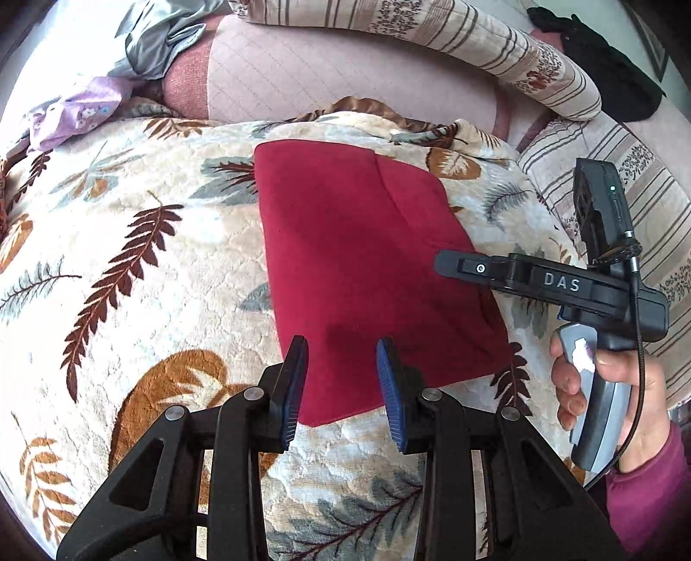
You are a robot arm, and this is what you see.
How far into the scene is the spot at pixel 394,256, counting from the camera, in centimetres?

About 17.9 centimetres

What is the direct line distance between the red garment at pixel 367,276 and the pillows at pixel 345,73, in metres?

About 0.418 metres

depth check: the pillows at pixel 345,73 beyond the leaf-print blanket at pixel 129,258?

Yep

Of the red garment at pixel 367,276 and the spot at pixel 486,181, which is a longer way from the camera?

The spot at pixel 486,181

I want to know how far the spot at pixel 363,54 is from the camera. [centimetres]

About 35.0 centimetres

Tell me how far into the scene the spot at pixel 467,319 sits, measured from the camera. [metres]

About 0.162 metres

